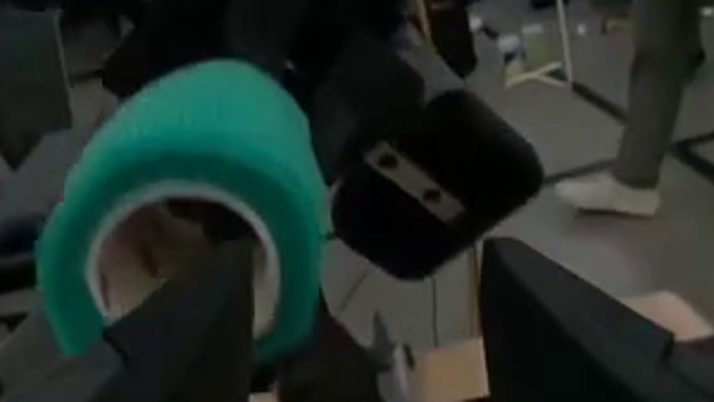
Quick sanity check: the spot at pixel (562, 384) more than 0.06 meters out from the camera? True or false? true
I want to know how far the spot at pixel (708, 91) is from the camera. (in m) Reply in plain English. Looking through the camera, the spot at pixel (708, 91) is about 3.19 meters away.
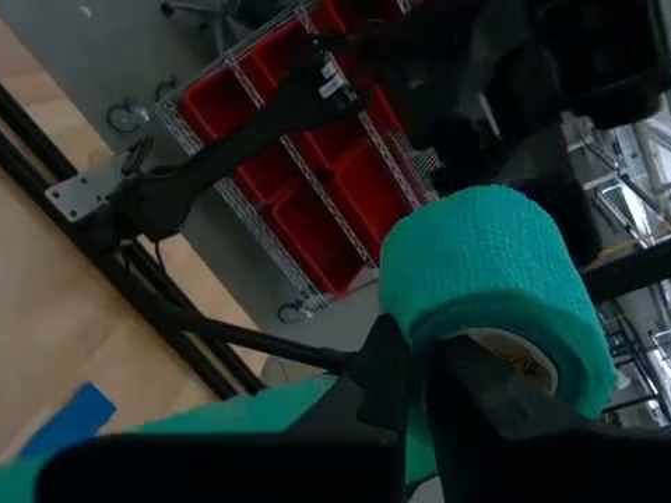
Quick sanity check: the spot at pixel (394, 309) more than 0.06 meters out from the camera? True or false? true
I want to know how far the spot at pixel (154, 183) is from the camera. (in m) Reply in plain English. Looking through the camera, the spot at pixel (154, 183) is about 0.60 meters away.
